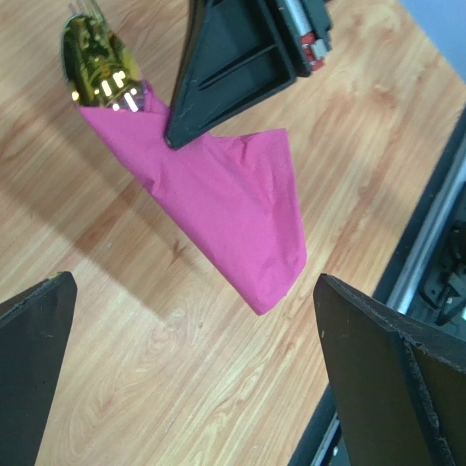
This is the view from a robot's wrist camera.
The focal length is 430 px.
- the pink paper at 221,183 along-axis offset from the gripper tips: 4.5 in
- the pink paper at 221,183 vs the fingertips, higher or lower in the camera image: Higher
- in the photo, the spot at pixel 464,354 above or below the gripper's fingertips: Below
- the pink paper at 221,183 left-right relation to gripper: Right
